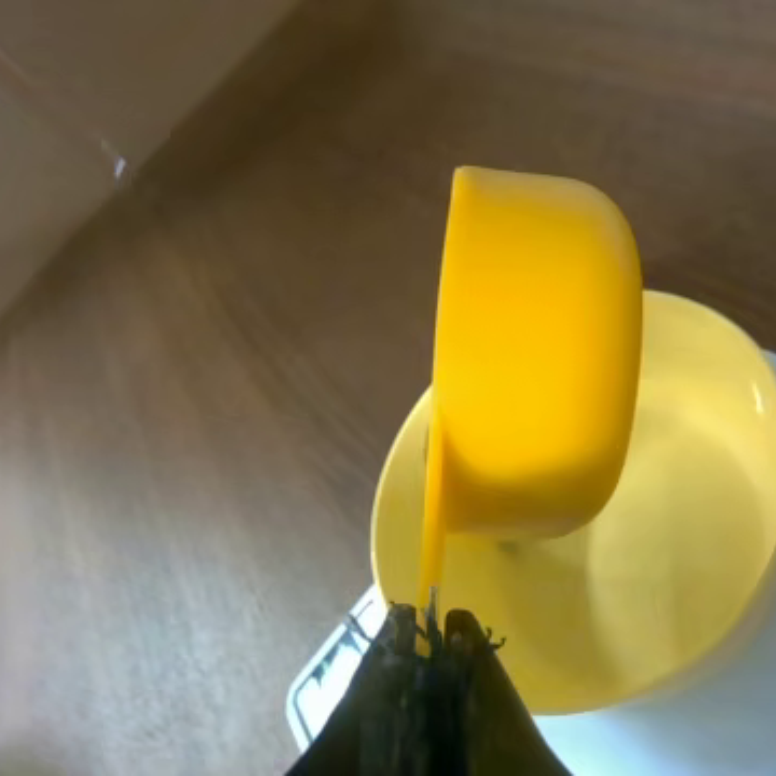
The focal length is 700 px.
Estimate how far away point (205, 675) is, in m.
0.334
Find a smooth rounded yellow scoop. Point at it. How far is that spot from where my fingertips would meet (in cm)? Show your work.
Where the fingertips would meet: pixel (438, 643), depth ≈ 9.5 cm
Smooth rounded yellow scoop: pixel (539, 302), depth ≈ 10.4 cm
Forward = object depth - fingertip depth = 10.4 - 9.5 = 0.9 cm
Right of the fingertips ≈ 1.5 cm
Down from the fingertips ≈ -4.7 cm
Distance = sqrt(forward^2 + right^2 + down^2) = sqrt(0.9^2 + 1.5^2 + (-4.7)^2) = 5.0 cm
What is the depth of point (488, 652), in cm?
7.8
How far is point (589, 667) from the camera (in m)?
0.193
